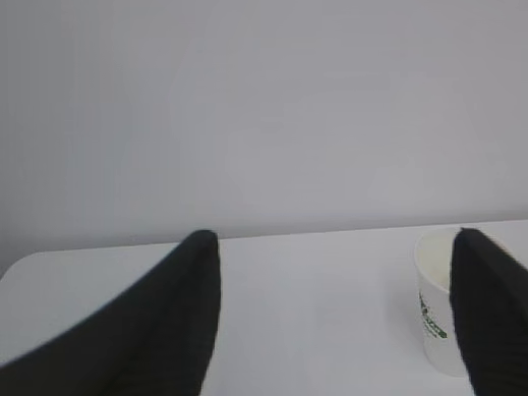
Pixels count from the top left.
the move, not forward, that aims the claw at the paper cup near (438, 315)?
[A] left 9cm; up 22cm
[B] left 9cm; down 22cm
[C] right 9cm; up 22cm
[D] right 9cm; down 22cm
D
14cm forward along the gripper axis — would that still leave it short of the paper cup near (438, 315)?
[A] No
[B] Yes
B
